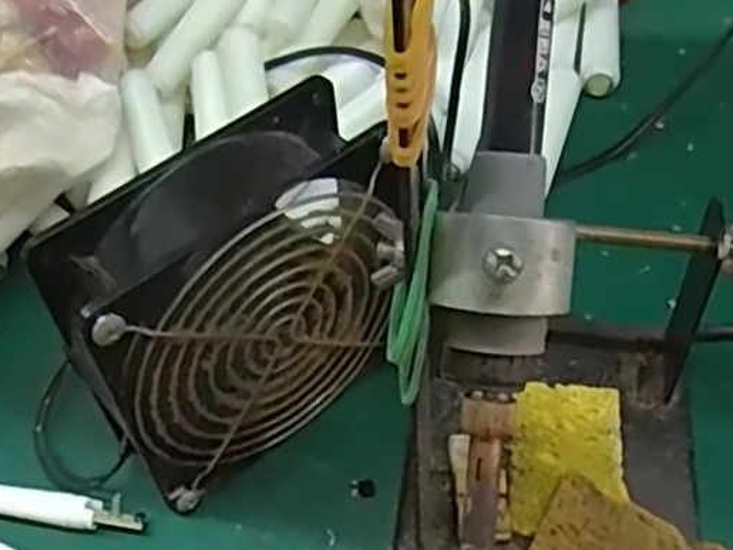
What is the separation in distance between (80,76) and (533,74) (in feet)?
0.750

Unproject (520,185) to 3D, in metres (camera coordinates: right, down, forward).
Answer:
(0.034, -0.020, 0.192)

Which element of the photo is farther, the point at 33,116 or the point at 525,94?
the point at 33,116

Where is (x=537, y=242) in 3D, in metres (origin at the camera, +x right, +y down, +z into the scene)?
(0.035, -0.007, 0.179)

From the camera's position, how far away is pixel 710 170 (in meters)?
0.413

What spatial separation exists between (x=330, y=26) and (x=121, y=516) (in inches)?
10.06

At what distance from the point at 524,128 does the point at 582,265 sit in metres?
0.197

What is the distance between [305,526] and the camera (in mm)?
315

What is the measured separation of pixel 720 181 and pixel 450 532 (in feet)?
0.719

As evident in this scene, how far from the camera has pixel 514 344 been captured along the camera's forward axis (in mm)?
195

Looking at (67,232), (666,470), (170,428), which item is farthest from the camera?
(666,470)

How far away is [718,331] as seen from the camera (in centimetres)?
34.5

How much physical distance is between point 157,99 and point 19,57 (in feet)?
0.240

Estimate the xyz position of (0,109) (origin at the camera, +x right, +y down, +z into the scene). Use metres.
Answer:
(-0.141, -0.064, 0.328)

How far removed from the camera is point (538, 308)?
0.596ft

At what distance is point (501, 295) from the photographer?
0.181 metres

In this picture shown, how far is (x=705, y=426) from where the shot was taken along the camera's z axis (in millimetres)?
323

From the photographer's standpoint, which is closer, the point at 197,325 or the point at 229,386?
the point at 197,325

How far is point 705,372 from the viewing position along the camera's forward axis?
334 mm

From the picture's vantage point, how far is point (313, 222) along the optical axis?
26.6 cm

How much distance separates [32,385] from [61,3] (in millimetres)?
154

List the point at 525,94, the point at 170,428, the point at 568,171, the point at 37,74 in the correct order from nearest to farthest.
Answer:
the point at 525,94
the point at 170,428
the point at 37,74
the point at 568,171

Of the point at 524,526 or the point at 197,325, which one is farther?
the point at 524,526
